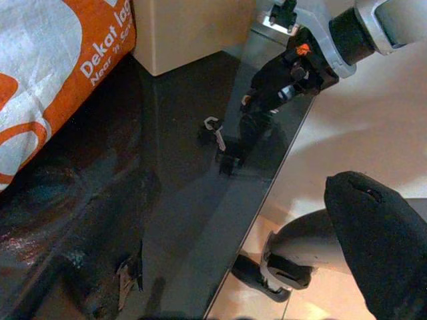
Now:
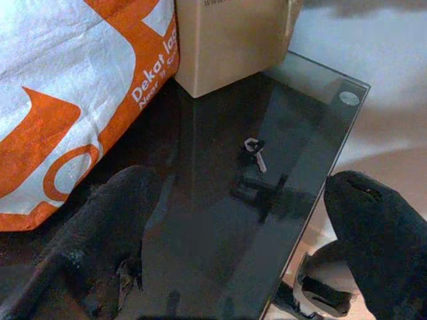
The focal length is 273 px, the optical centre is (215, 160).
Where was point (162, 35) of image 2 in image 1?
[112, 4]
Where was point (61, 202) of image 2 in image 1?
[5, 184]
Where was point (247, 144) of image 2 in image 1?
[207, 123]
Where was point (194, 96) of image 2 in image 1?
[153, 74]
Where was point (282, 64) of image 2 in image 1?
[246, 43]
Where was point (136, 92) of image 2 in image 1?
[86, 66]
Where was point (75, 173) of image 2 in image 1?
[19, 153]
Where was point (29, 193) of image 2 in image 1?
out of view
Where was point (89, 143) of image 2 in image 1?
[33, 120]
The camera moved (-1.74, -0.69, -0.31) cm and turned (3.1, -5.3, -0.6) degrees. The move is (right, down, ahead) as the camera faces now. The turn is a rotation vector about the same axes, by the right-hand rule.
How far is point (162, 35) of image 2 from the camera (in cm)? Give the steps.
Same point in image 1: (112, 4)
Lens distortion: small
Without the rotation = (112, 4) rotated by (-3.1, 5.3, 0.6) degrees = (144, 26)
Parallax in x = 144 - 162 = -18 px
Pixels from centre = 144 - 215 = -71 px
Depth = (focal length × move right - pixels from centre × move ahead) / parallax = (273 × (-1.74) - (-71) × (-0.31)) / (-18) = (-475.02 - 22.01) / (-18) = -497.03 / (-18) = 27.6 cm
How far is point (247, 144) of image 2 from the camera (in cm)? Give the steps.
Same point in image 1: (207, 123)
Lens distortion: small
Without the rotation = (207, 123) rotated by (-3.1, 5.3, 0.6) degrees = (233, 138)
Parallax in x = 233 - 247 = -14 px
Pixels from centre = 233 - 215 = 18 px
Depth = (focal length × move right - pixels from centre × move ahead) / parallax = (273 × (-1.74) - 18 × (-0.31)) / (-14) = (-475.02 - (-5.58)) / (-14) = -469.44 / (-14) = 33.5 cm
